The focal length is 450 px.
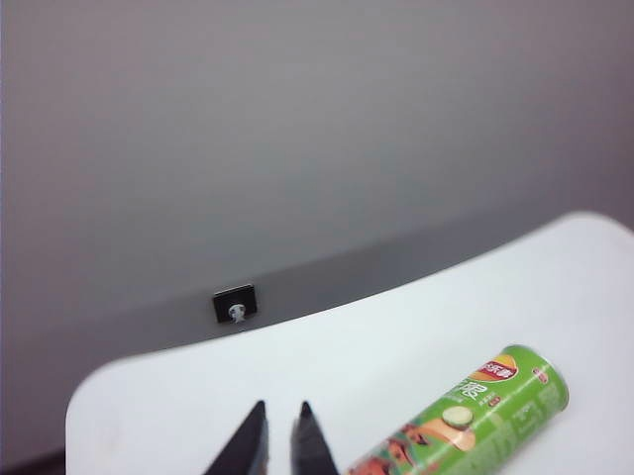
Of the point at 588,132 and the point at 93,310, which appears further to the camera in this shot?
the point at 588,132

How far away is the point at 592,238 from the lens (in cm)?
62.0

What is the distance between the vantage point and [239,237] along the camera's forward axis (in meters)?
0.850

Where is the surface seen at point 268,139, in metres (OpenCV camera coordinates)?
(-0.094, -0.166, 0.747)

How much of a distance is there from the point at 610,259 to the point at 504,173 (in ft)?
1.570

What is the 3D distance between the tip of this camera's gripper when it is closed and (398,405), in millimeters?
367

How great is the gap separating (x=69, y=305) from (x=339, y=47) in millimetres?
629

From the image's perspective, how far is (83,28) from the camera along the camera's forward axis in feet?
1.822

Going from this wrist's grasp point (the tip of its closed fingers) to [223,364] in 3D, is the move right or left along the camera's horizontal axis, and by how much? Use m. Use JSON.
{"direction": "left", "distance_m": 0.098}

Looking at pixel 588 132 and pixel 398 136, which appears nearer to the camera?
pixel 398 136

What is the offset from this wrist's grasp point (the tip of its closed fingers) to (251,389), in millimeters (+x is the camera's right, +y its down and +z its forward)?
(-65, 112, 354)

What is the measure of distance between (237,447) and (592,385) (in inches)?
18.46

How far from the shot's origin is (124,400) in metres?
0.442

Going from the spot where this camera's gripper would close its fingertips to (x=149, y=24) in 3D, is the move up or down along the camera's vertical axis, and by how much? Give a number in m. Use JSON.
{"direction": "up", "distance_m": 0.314}

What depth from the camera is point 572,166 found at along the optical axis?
1111mm

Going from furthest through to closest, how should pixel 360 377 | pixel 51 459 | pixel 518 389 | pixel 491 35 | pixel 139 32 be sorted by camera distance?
1. pixel 51 459
2. pixel 491 35
3. pixel 139 32
4. pixel 360 377
5. pixel 518 389

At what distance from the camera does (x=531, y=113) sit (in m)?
0.949

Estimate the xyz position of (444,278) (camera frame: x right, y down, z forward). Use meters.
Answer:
(0.149, 0.050, 0.564)

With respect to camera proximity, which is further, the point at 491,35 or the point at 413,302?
the point at 491,35

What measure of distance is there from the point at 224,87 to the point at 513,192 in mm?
741

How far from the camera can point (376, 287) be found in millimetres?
1088

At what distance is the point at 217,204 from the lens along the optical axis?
78.5 centimetres

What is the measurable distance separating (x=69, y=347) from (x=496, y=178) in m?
0.951

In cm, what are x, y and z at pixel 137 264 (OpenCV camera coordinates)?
(-33.1, 4.6, 79.4)

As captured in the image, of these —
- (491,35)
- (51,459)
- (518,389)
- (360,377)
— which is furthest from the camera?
(51,459)

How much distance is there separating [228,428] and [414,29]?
2.120 ft

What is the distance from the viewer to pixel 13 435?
91.1 centimetres
